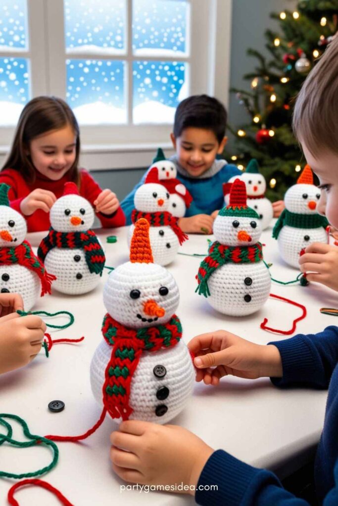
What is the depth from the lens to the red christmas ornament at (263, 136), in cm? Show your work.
Opposite edges: (255, 137), (270, 137)
Actual size parallel to the image plane: about 7.1 cm
Size in the image = 270 - 255 = 15 px
Focal length: about 500 px
Distance = focal length * actual size / size in the image = 500 * 7.1 / 15 = 236.7 cm
